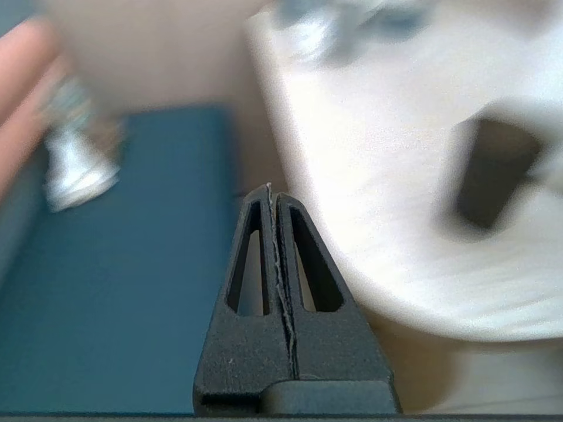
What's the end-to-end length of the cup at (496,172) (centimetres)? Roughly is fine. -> 11cm
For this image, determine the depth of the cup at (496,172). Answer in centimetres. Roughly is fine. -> 35cm
